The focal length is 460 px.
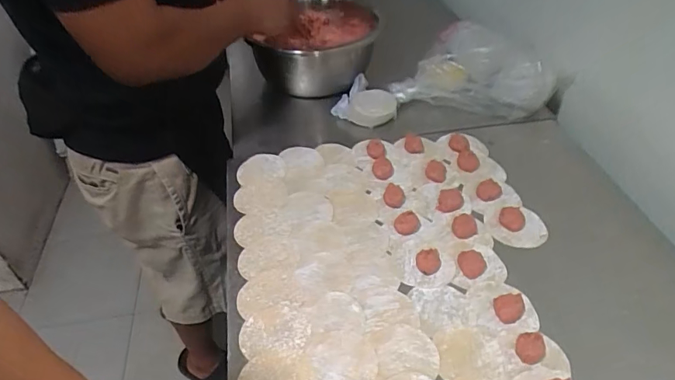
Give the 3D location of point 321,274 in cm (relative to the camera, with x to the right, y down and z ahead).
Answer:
(-2.2, 11.4, 61.3)

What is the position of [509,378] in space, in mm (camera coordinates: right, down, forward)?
(188, 206, 505)

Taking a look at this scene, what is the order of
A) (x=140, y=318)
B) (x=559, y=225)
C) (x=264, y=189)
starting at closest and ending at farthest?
(x=559, y=225) → (x=264, y=189) → (x=140, y=318)

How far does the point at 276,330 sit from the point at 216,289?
1.928ft

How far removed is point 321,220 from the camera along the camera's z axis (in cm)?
69.0

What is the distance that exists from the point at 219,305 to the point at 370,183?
57.8 centimetres

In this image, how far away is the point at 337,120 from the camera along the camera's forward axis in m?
0.881

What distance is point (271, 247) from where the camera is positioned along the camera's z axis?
0.647 metres

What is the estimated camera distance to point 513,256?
0.627 meters

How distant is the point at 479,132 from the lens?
34.08 inches

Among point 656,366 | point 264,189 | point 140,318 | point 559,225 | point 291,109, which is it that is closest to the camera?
point 656,366

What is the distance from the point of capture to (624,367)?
51.6cm

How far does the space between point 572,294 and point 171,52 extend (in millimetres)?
662

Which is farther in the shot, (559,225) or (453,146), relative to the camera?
(453,146)

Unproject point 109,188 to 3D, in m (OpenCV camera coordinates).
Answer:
(-0.446, -0.003, 0.868)

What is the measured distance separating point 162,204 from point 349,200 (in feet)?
1.298

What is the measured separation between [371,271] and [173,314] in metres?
0.680

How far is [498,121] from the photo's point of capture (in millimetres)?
855

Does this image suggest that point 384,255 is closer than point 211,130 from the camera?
Yes

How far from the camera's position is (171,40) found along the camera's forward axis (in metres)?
0.694

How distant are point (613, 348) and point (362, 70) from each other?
2.012 feet

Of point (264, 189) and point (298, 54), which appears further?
point (298, 54)

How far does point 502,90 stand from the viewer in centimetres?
86.0
